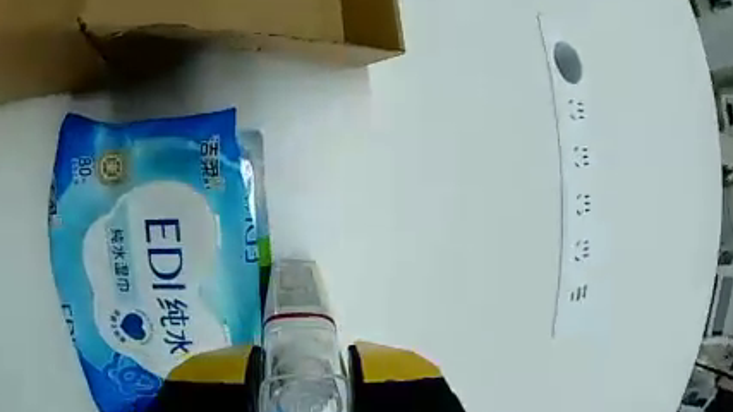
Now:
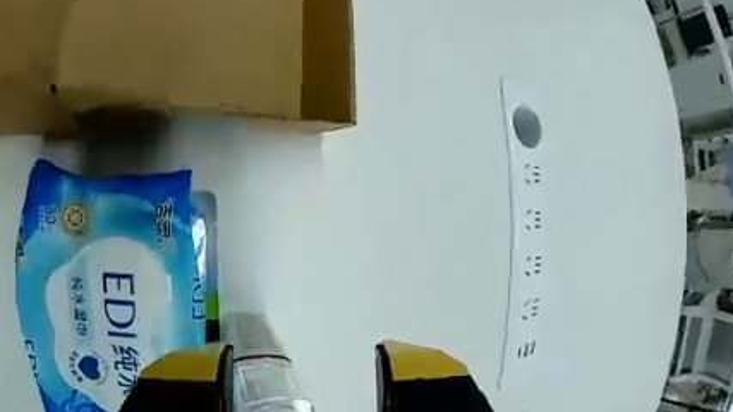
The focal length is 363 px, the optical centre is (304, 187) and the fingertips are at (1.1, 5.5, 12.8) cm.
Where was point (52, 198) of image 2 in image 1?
[85, 149]
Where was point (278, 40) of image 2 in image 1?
out of view
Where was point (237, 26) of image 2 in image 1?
out of view
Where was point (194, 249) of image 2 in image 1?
[244, 187]
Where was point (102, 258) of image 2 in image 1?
[143, 205]
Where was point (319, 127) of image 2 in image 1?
[365, 56]
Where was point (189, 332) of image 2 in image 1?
[242, 277]
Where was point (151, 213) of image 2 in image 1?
[196, 152]
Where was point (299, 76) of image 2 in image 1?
[338, 4]
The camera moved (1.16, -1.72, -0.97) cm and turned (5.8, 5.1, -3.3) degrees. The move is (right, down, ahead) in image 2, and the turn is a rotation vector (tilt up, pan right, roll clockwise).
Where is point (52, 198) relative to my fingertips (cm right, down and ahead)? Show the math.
Match in image 1: (85, 149)
Lens distortion: too large to triangulate
Depth by eye ~ 16.5 cm
Right of the camera ~ -13.9 cm
Down from the camera ~ 0.6 cm
From the fingertips = (right, down, depth) - fingertips = (-13.9, 0.6, 16.5) - (1.1, 5.5, 12.8) = (-15.0, -4.9, 3.7) cm
Is that point where the fingertips would close? no
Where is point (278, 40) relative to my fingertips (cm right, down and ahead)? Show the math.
Match in image 1: out of view, so can't triangulate
Depth by eye ~ 22.0 cm
Right of the camera ~ -1.6 cm
Down from the camera ~ -9.5 cm
From the fingertips = (right, down, depth) - fingertips = (-1.6, -9.5, 22.0) - (1.1, 5.5, 12.8) = (-2.7, -15.0, 9.2) cm
Is that point where the fingertips would close? no
